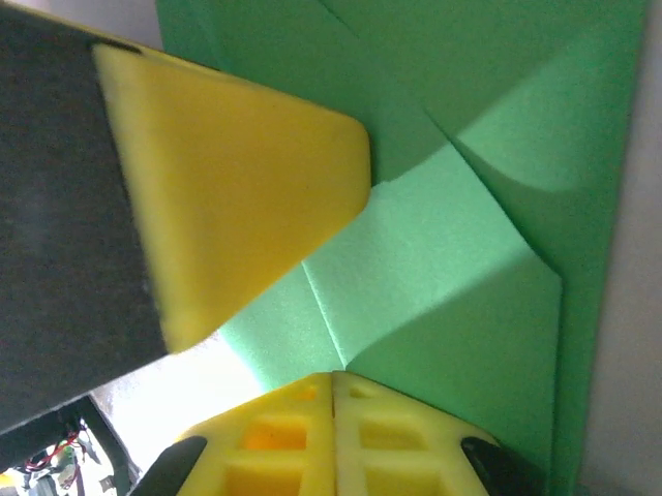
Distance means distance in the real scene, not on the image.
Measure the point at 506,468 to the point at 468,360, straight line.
~16 mm
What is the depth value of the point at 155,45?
~101 mm
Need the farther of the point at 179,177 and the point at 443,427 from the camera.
the point at 443,427
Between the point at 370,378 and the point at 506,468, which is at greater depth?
the point at 370,378
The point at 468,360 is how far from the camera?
~67 mm
